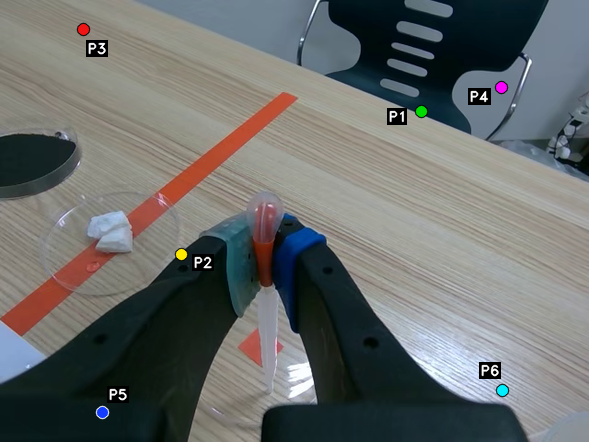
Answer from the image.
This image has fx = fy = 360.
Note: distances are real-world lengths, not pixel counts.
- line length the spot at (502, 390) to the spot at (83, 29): 0.559 meters
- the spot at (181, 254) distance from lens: 0.093 meters
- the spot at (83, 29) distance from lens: 0.433 meters
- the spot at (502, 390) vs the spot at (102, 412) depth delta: 0.179 meters
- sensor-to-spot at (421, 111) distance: 0.903 meters
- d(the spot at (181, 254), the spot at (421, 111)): 0.920 meters
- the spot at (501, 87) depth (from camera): 1.201 meters
